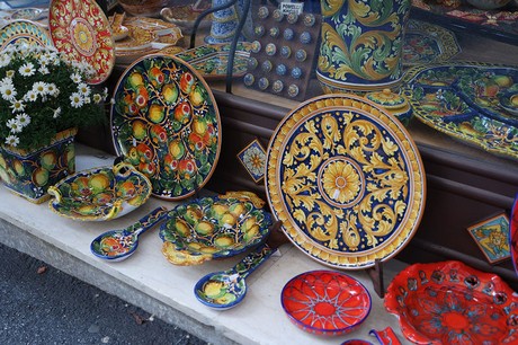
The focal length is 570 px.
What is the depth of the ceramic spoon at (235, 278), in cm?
140.3
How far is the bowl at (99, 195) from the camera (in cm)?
168.1
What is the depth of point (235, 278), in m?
1.386
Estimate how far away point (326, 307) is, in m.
1.284
